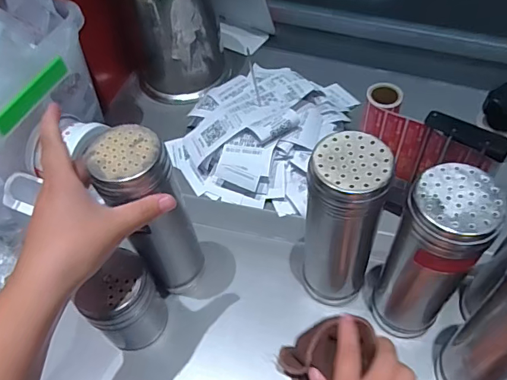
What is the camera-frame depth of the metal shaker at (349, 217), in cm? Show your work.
Opposite edges: (361, 131), (315, 299)
Actual size across the view ≈ 15.9 cm
Size in the image = sqrt((361 - 315)^2 + (299 - 131)^2) = 174 px
Focal length ≈ 450 px
Depth = focal length * actual size / size in the image = 450 * 15.9 / 174 = 41.1 cm
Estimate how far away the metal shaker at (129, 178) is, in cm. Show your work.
Opposite edges: (103, 132), (198, 274)
Actual size across the view ≈ 16.0 cm
Size in the image = sqrt((198 - 103)^2 + (274 - 132)^2) = 171 px
Depth = focal length * actual size / size in the image = 450 * 16.0 / 171 = 42.1 cm
